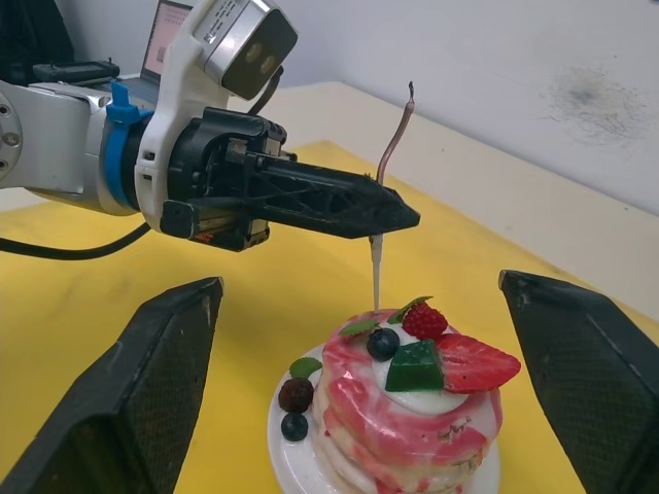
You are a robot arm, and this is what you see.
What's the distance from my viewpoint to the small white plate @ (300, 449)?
0.198 meters or so.
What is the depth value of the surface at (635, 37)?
0.486 meters.
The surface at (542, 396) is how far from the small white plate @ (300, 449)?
Straight line: 0.146 meters.
